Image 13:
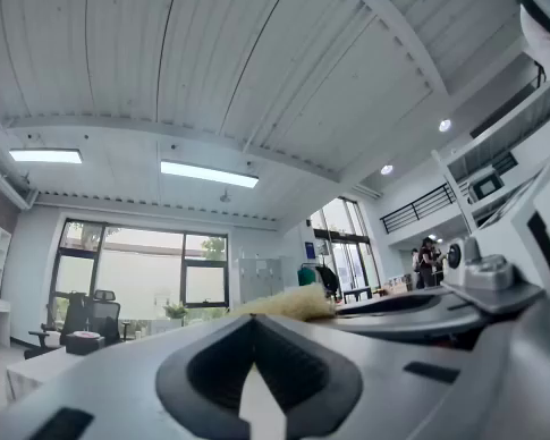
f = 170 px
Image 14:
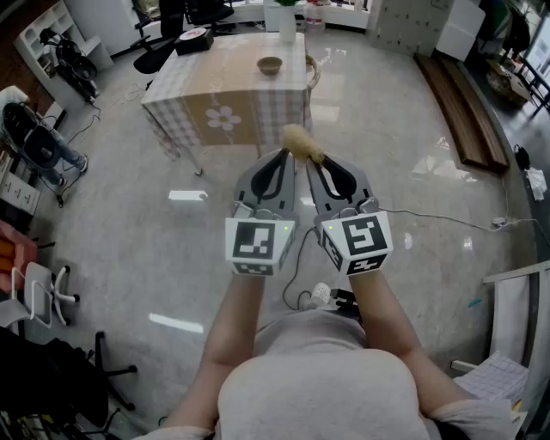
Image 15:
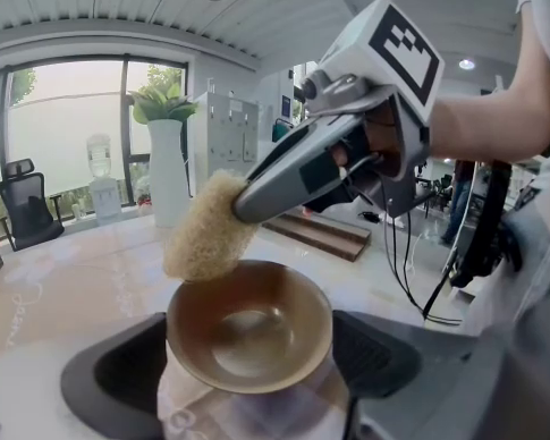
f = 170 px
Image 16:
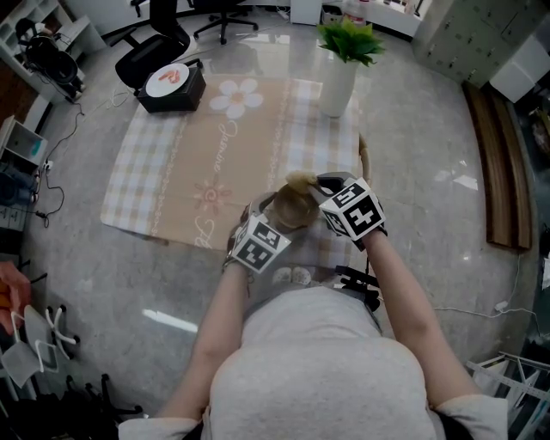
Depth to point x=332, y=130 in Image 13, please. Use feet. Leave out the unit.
6.6
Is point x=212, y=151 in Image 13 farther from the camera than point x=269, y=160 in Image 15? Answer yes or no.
Yes
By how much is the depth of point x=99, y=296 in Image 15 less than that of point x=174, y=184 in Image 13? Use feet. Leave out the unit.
7.6
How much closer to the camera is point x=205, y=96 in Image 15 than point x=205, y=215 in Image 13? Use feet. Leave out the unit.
4.9
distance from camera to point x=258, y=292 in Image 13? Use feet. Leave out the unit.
9.2
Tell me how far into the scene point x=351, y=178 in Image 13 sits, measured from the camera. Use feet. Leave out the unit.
8.3
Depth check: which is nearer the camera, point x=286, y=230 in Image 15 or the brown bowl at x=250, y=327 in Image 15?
brown bowl at x=250, y=327 in Image 15
